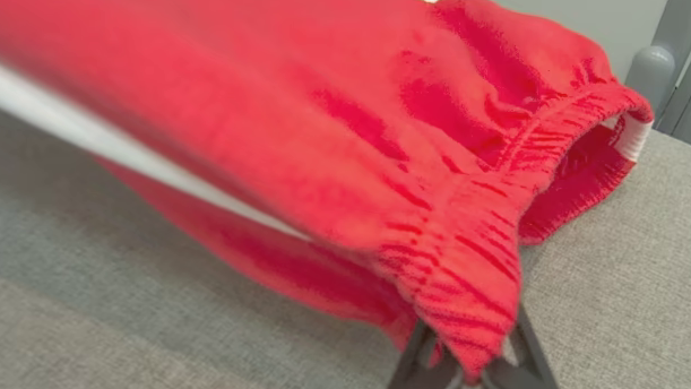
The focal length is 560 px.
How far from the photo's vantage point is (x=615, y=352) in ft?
0.57

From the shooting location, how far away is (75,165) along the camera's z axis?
24.6 centimetres

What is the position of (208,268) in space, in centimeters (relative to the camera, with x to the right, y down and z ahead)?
(-4.8, 2.7, 20.8)

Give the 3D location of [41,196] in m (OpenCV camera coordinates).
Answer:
(-0.115, 0.002, 0.237)

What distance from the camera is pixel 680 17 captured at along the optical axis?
0.45 metres

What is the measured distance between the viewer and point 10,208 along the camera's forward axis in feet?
0.77

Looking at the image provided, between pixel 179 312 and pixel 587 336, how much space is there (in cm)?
14.0

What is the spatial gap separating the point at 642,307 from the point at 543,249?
0.04m

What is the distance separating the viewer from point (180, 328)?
0.19 metres

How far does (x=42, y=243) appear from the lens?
0.22m

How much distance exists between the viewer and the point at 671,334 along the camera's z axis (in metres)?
0.18

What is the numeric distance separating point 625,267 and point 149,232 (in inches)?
7.08

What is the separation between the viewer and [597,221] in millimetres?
215

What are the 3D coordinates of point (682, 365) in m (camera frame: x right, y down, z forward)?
(0.114, 0.058, 0.169)

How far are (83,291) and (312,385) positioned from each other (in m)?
0.09

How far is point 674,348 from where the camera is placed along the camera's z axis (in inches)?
6.83
